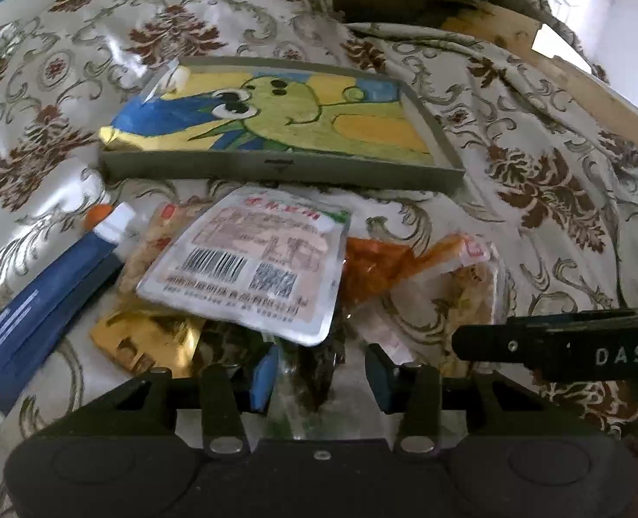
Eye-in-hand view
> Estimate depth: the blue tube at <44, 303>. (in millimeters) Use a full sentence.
In this image, the depth of the blue tube at <44, 303> is roughly 137 mm.
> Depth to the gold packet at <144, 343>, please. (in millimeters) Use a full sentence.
The gold packet at <144, 343> has a depth from the camera of 149 mm.
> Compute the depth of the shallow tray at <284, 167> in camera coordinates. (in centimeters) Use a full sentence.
The shallow tray at <284, 167> has a depth from the camera of 27.3 cm.
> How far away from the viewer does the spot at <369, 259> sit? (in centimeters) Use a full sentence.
The distance from the camera to the spot at <369, 259> is 19.7 cm.
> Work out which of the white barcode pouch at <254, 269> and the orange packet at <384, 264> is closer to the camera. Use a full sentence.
Between the white barcode pouch at <254, 269> and the orange packet at <384, 264>, the lens is nearest to the white barcode pouch.
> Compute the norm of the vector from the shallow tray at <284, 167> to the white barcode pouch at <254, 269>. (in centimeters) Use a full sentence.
In the real scene, the shallow tray at <284, 167> and the white barcode pouch at <254, 269> are separated by 13.8 cm, point to point.
